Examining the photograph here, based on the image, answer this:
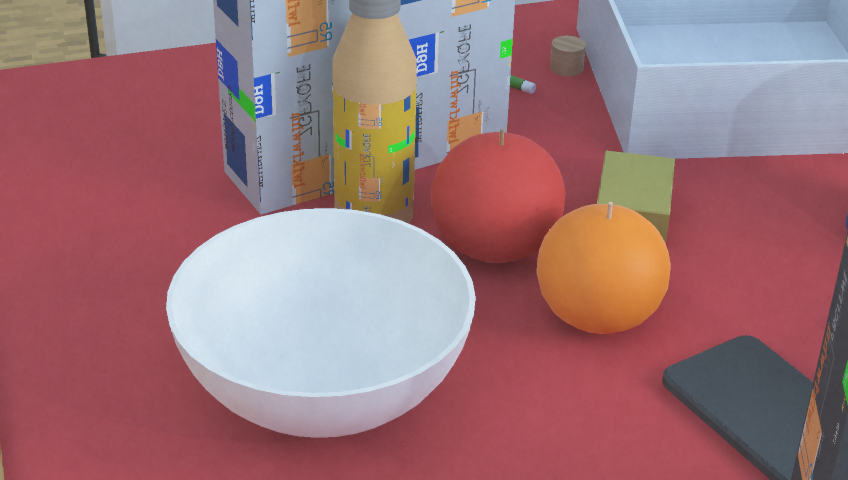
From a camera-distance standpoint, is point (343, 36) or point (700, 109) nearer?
point (343, 36)

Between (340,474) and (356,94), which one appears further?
(356,94)

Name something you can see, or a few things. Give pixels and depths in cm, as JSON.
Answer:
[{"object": "cylinder", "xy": [567, 55], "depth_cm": 109.2}, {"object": "bottle", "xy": [374, 112], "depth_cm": 87.9}]

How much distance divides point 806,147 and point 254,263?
40.7 centimetres

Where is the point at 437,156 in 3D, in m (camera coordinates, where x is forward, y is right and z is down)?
(0.996, 0.009, -0.056)

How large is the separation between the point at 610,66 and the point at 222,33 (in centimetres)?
28.9

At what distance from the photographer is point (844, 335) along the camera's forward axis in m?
0.614

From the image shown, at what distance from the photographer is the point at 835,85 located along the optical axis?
990 mm

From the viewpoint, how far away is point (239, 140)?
3.088 ft

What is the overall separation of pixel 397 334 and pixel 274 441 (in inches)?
3.90

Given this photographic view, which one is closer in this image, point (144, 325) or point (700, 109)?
point (144, 325)

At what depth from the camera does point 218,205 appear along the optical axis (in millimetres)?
954

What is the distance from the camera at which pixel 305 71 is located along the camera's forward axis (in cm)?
90.4

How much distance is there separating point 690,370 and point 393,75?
24.1 centimetres

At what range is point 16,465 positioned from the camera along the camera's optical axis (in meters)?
0.758

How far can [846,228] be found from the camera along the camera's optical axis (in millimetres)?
941

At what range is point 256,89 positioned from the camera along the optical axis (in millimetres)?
893

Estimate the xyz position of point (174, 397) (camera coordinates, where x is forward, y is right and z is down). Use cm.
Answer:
(80.3, -13.5, 8.5)
